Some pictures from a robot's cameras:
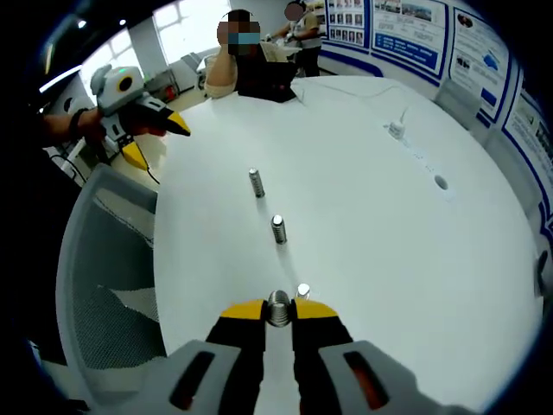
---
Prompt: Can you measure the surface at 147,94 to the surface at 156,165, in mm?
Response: about 1961 millimetres

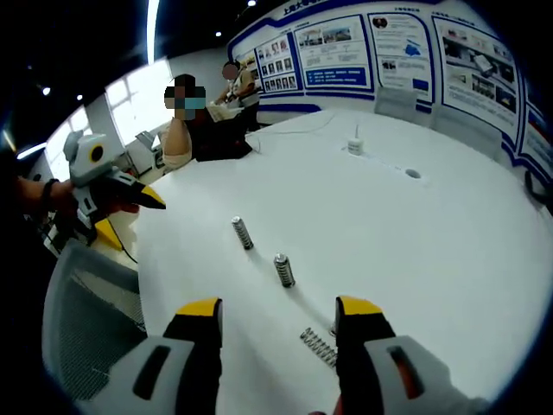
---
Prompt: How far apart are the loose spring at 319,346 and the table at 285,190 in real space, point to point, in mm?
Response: about 287 millimetres

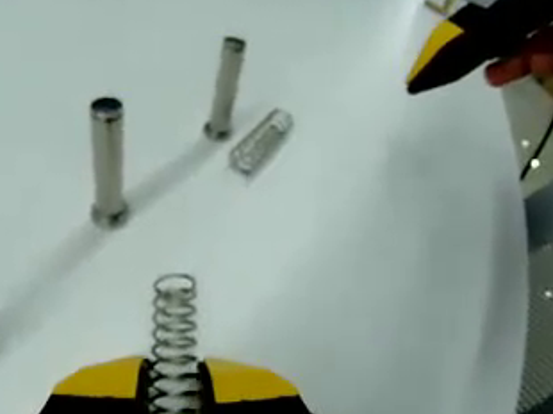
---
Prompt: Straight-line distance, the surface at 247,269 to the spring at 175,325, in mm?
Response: about 40 millimetres

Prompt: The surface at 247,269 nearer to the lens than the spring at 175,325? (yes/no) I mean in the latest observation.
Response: no

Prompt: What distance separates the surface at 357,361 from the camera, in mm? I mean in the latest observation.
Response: about 143 millimetres

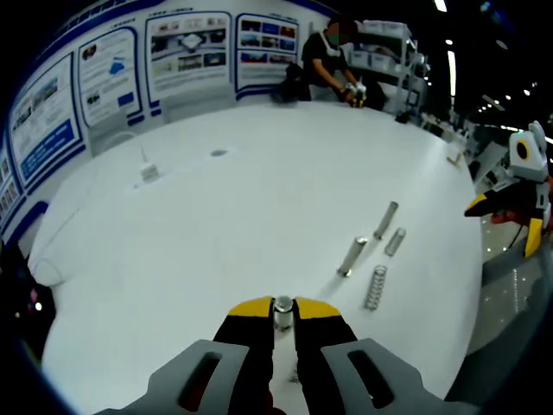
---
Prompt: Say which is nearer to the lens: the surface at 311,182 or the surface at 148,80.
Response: the surface at 311,182

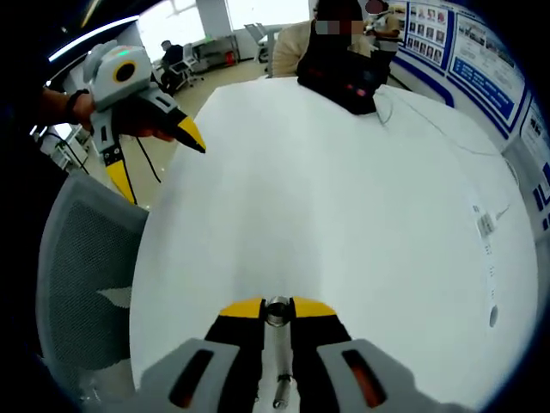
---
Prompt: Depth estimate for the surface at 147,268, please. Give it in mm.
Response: about 196 millimetres

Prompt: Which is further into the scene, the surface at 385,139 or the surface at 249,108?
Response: the surface at 249,108

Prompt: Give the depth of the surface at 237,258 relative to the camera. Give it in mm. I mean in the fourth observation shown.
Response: about 200 millimetres

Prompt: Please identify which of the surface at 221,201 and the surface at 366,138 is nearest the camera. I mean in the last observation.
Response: the surface at 221,201

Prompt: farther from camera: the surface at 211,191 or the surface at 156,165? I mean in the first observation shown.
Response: the surface at 156,165

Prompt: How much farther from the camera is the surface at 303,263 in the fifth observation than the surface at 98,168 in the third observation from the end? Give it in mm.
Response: 61 millimetres

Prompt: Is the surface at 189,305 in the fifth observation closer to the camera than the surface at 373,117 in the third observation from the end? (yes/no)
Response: yes

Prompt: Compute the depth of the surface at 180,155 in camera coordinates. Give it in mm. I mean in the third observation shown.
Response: about 189 millimetres

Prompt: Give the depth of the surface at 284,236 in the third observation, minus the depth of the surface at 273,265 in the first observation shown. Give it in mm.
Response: -62 millimetres

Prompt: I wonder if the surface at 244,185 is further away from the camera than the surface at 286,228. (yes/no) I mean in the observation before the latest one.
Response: yes

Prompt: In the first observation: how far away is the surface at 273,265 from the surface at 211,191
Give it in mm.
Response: about 180 millimetres

